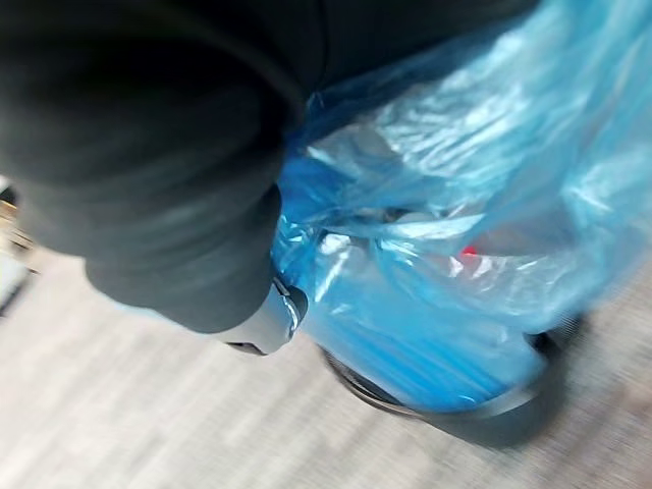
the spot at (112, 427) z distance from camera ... 33 in.
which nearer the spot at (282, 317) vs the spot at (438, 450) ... The spot at (282, 317).
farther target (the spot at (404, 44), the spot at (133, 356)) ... The spot at (133, 356).
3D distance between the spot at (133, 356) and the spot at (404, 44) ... 43 in.
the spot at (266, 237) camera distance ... 3 in.
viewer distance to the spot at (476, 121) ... 3 in.
